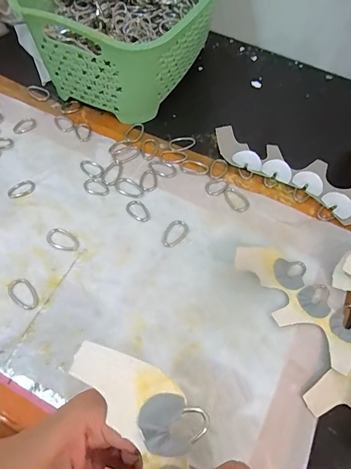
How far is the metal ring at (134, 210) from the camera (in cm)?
40.1
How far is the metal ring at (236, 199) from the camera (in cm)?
41.1
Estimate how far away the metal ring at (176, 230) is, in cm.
38.9
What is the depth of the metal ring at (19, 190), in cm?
40.8
